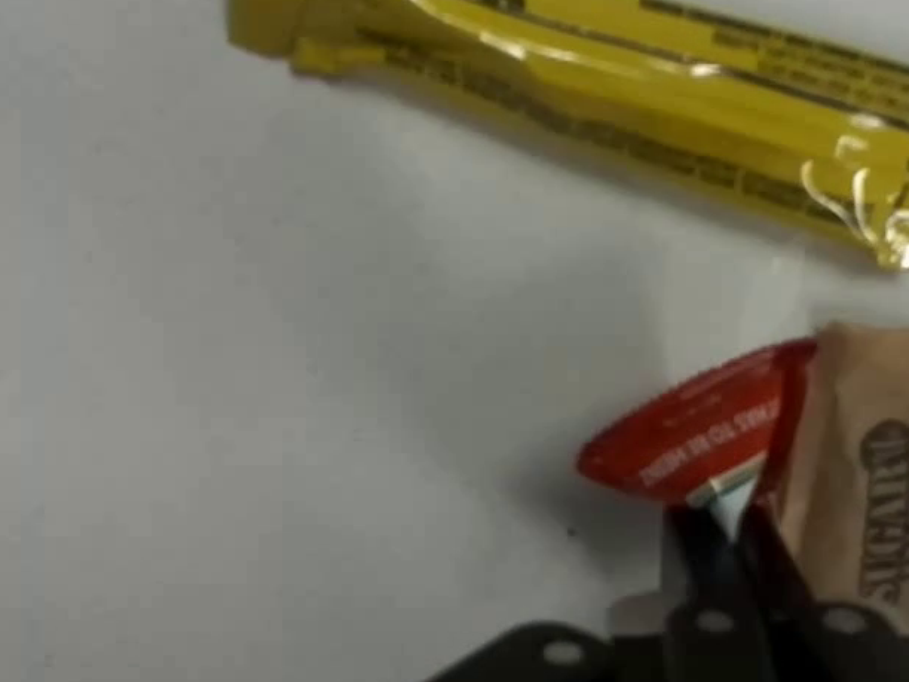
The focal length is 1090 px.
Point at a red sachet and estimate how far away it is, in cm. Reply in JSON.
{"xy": [691, 434], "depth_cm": 15.8}
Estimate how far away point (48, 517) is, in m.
0.177
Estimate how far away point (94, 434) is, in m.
0.172
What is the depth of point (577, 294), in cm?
16.8
